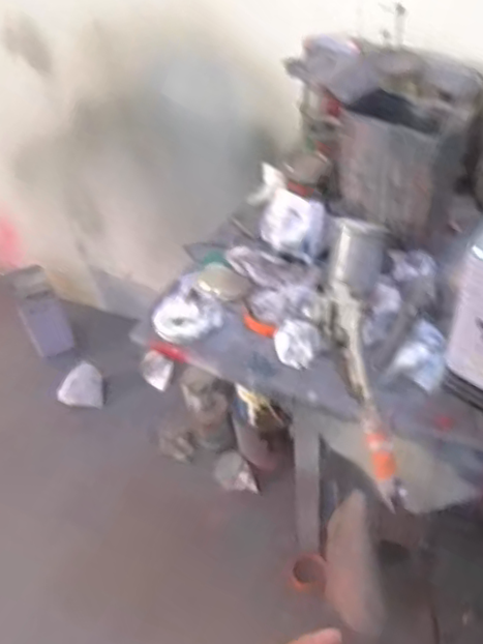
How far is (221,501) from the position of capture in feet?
5.627

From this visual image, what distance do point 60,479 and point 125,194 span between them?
802 mm

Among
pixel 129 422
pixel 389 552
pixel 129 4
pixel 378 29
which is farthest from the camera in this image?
pixel 129 422

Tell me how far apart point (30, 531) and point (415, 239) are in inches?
53.46

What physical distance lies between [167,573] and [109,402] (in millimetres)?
526

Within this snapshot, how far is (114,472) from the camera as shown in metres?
1.880

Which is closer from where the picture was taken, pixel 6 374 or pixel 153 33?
pixel 153 33

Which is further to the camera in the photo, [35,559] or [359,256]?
[35,559]

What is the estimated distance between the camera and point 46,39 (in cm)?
159.9

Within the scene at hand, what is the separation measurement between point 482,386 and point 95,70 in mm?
1226

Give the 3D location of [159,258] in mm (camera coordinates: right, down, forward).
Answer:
(-214, -173, 1915)

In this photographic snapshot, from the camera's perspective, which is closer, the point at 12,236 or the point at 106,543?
the point at 106,543

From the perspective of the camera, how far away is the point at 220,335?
3.199ft

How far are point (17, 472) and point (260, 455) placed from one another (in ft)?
2.288

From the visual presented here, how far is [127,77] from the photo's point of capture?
62.45 inches

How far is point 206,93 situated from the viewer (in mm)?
1497

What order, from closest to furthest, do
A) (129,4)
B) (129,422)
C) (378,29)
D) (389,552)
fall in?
(378,29) → (389,552) → (129,4) → (129,422)

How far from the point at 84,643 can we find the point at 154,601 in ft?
0.594

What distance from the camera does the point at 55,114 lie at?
174.7 cm

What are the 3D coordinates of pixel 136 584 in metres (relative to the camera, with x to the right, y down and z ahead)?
(-0.259, 0.677, 1.695)

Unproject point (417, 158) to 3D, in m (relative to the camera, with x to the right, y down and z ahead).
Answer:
(0.251, -0.229, 0.895)

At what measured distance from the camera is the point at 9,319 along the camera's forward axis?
201.2cm

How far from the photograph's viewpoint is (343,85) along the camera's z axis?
0.942m
